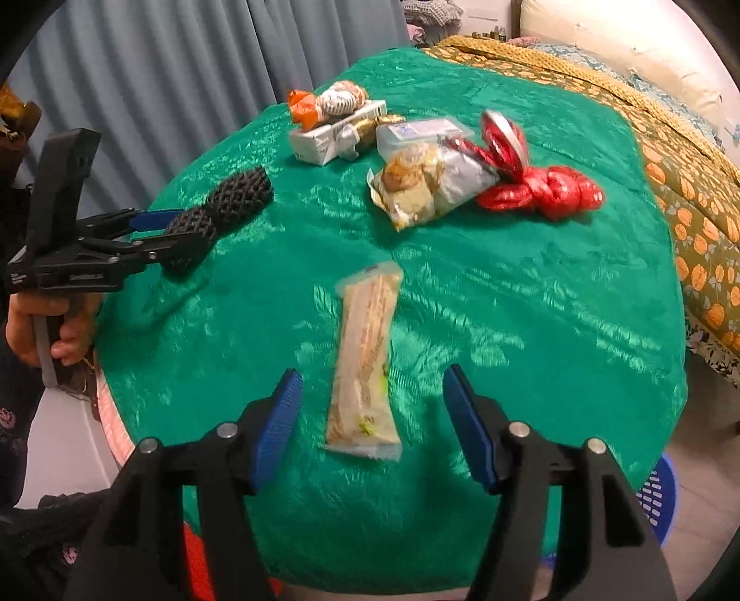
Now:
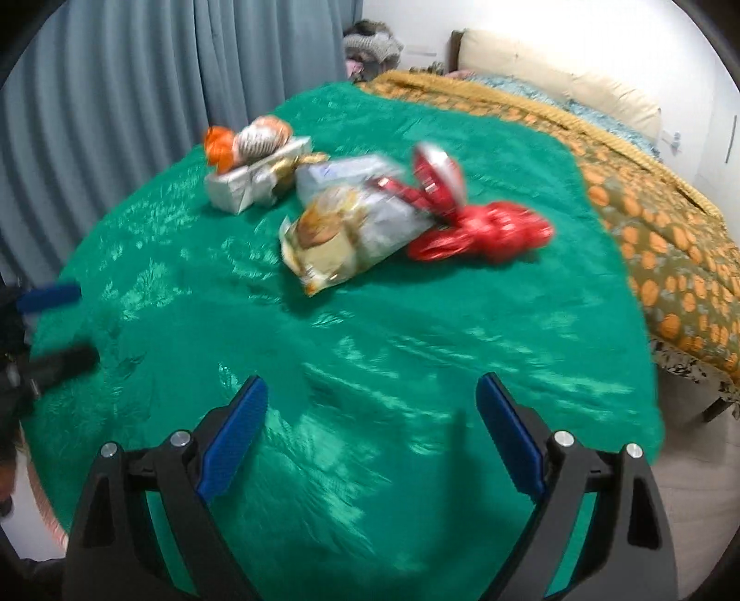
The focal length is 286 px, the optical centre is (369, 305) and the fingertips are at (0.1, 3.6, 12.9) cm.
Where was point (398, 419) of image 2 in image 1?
[466, 333]
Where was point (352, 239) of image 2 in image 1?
[431, 188]
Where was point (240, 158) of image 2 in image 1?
[323, 117]
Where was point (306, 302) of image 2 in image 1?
[392, 236]
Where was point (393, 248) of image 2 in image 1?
[466, 197]
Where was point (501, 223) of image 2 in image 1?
[558, 185]
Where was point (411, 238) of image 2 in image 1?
[481, 190]
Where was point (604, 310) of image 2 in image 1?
[647, 274]
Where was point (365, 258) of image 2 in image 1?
[442, 204]
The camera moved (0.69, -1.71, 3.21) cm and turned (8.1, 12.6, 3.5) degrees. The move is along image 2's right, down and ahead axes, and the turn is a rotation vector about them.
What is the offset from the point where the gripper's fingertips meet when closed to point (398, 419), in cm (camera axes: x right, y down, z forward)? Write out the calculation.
Same point in image 1: (466, 333)
Lens distortion: too large to triangulate
Estimated depth ~ 12.2 cm
Right of the camera ~ 1.3 cm
Down from the camera ~ 5.2 cm
Offset = (right, down, depth) - fingertips = (1.3, 5.2, 12.2) - (0.1, 3.6, 12.9) = (1.2, 1.6, -0.7) cm
Between the fingers? maybe
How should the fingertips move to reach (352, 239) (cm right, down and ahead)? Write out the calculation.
Same point in image 1: (431, 188)
Lens distortion: small
Without the rotation = (431, 188) rotated by (-8.1, -12.6, -3.5) degrees = (360, 233)
Disparity in x = 360 - 352 = 8 px, too small to triangulate
Estimated depth ~ 15.7 cm
Right of the camera = (x - centre x) * depth / focal length = (352 - 369) * 15.7 / 286 = -0.9 cm
Down from the camera = (y - centre y) * depth / focal length = (239 - 305) * 15.7 / 286 = -3.6 cm
Offset = (right, down, depth) - fingertips = (-0.9, -3.6, 15.7) - (0.1, 3.6, 12.9) = (-1.0, -7.2, 2.8) cm
Between the fingers? no
